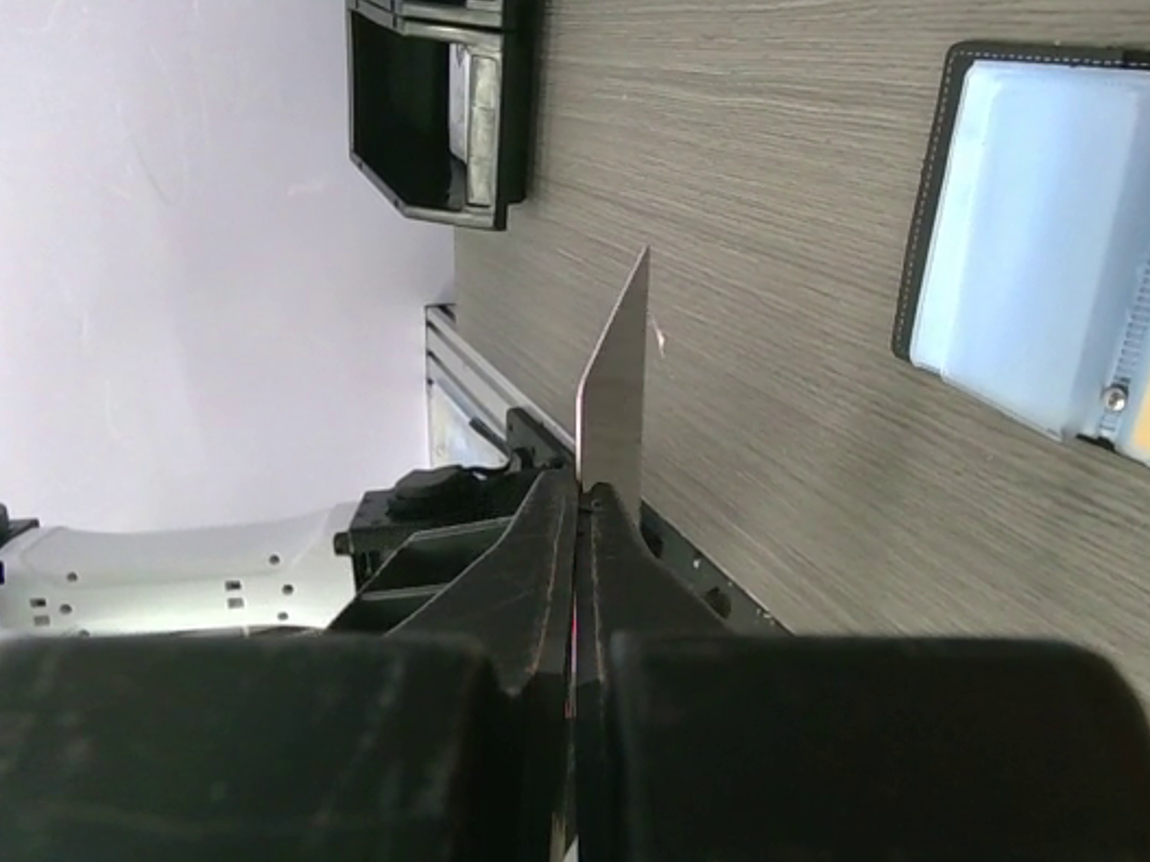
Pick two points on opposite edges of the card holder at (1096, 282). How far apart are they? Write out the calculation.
True size ≈ 10.3 cm
Edge pixels: (1089, 438), (1113, 50)
Apparent size = sqrt((1113 - 1089)^2 + (438 - 50)^2) = 389 px
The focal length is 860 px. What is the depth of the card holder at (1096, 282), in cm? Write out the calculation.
Depth = focal length * true size / apparent size = 860 * 10.3 / 389 = 22.8 cm
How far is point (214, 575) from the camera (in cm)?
46.3
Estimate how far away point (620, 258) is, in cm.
46.8
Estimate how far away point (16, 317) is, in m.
0.653
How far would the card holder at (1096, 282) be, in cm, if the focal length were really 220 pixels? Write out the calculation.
Depth = focal length * true size / apparent size = 220 * 10.3 / 389 = 5.8 cm
